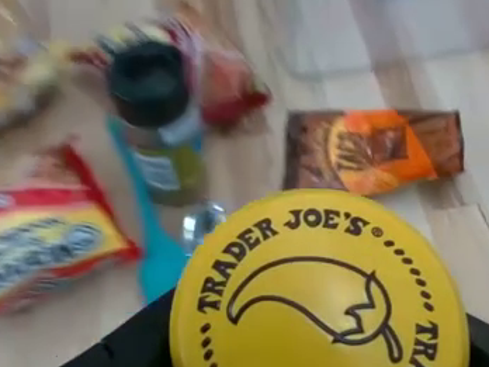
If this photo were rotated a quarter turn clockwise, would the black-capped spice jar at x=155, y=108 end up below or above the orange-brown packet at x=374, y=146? above
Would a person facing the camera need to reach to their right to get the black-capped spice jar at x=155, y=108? yes
